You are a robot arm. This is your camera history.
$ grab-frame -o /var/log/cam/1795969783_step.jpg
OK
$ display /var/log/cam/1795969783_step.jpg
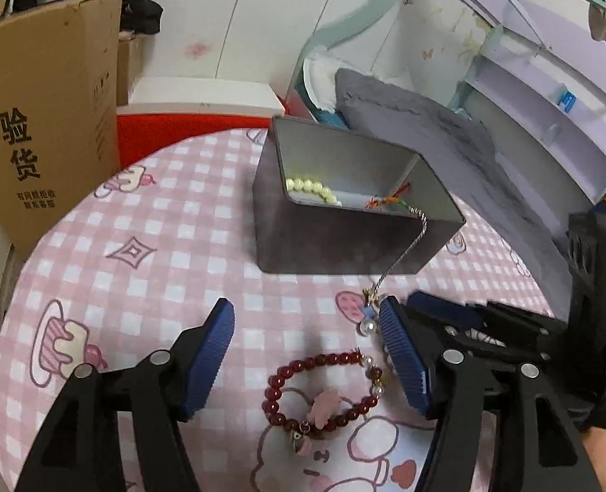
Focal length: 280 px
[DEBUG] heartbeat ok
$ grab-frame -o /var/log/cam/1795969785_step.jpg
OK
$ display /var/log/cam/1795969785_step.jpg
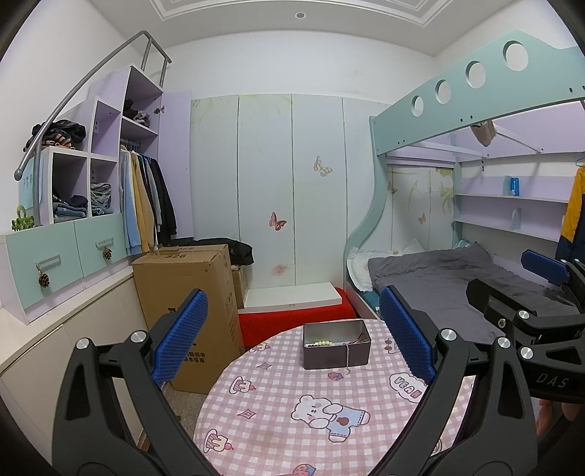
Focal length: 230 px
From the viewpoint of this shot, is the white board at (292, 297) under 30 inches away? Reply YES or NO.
NO

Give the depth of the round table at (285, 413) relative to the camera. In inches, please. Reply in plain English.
The z-distance from the camera to the round table at (285, 413) is 11.4 inches.

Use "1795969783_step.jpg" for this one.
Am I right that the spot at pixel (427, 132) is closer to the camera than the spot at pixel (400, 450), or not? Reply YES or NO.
NO

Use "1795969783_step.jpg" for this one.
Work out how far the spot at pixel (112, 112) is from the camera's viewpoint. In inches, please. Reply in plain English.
Along the camera's viewing axis, the spot at pixel (112, 112) is 26.0 inches out.

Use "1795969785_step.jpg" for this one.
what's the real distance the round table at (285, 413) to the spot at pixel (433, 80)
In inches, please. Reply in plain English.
The straight-line distance between the round table at (285, 413) and the spot at pixel (433, 80) is 52.1 inches.

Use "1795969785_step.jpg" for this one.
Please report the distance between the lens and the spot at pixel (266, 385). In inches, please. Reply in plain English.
The camera is separated from the spot at pixel (266, 385) by 14.4 inches.

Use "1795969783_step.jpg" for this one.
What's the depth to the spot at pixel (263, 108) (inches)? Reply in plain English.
The camera is separated from the spot at pixel (263, 108) by 39.8 inches.

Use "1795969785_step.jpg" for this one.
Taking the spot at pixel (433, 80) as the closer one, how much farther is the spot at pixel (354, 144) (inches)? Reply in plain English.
The camera's distance to the spot at pixel (354, 144) is greater than its distance to the spot at pixel (433, 80) by 32.1 inches.

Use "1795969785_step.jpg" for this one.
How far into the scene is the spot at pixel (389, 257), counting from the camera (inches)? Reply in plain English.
The spot at pixel (389, 257) lies at roughly 56.9 inches from the camera.

